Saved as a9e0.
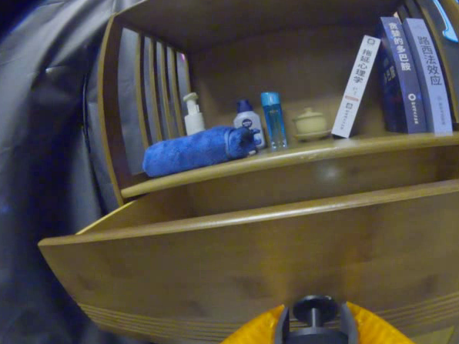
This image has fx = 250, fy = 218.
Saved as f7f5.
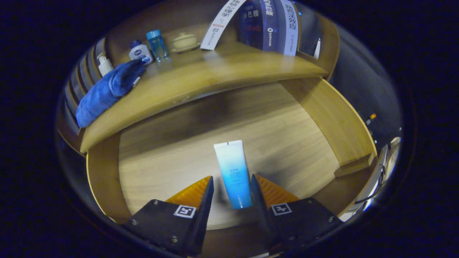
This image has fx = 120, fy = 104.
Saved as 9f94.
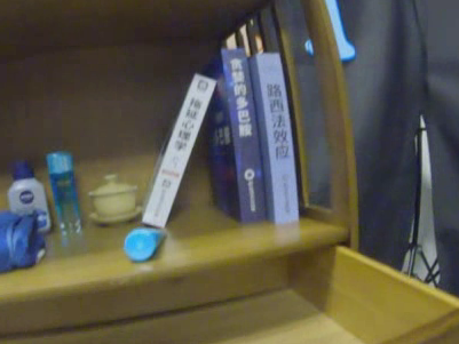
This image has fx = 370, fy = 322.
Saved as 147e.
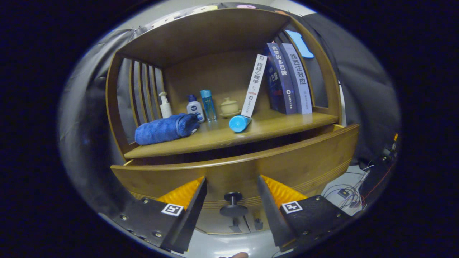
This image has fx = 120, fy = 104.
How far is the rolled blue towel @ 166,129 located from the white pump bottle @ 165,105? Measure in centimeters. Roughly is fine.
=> about 23 centimetres
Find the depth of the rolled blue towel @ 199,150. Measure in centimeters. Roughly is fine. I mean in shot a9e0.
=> about 37 centimetres
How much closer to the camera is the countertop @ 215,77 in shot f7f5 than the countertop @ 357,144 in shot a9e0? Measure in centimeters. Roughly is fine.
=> 15 centimetres
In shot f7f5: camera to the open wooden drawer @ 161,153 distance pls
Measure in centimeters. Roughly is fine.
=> about 20 centimetres
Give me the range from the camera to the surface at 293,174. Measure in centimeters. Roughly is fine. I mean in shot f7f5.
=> about 17 centimetres
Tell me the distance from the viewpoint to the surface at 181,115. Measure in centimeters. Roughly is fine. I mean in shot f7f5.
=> about 25 centimetres
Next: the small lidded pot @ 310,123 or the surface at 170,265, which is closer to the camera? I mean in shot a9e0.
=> the surface at 170,265
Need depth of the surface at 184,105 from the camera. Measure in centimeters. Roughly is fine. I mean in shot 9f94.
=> about 51 centimetres
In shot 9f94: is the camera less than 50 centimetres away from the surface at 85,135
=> no
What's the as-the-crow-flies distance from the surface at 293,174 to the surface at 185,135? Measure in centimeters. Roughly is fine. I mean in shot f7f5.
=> about 21 centimetres
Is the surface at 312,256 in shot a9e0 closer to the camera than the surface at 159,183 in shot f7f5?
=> yes
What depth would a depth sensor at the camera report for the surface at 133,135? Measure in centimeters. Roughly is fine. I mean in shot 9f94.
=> about 66 centimetres
